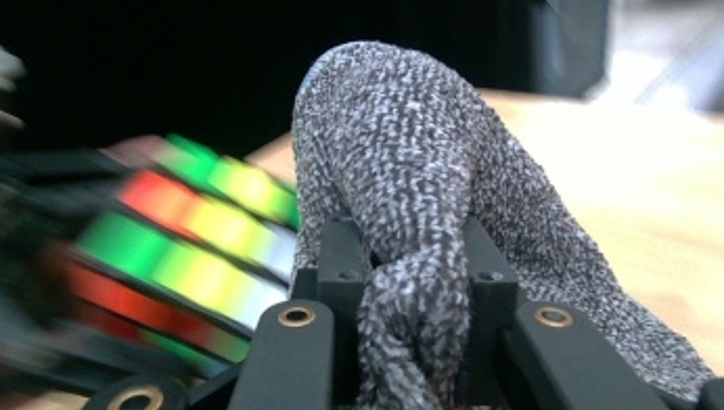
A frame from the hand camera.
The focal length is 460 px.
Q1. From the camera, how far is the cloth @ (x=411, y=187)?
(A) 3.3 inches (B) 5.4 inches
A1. A

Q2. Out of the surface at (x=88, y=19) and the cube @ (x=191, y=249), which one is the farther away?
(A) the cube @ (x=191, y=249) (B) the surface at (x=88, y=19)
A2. B

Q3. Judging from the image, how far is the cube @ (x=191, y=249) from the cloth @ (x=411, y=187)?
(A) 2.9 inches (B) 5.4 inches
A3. A

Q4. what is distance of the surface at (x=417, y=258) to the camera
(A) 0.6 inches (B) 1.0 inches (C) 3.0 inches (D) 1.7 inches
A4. C

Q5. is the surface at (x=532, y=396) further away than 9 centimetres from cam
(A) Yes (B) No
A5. B

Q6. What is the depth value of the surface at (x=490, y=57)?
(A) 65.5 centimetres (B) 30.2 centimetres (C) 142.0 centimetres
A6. C

